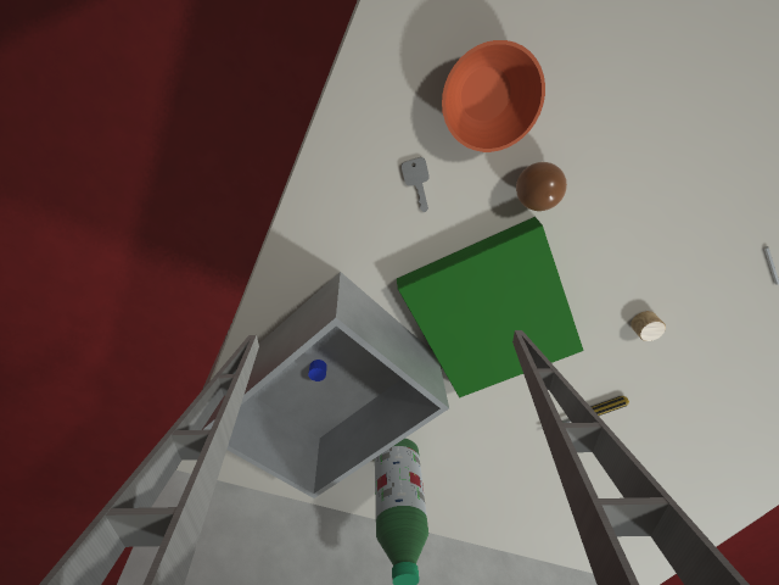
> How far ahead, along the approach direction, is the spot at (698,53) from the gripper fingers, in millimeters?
304 mm.
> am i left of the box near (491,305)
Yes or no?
Yes.
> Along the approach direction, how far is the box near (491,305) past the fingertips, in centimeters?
26.8 cm.
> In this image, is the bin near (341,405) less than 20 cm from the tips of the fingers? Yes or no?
No.
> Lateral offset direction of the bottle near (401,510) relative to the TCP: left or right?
Right.
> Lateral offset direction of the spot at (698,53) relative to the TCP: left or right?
Right.
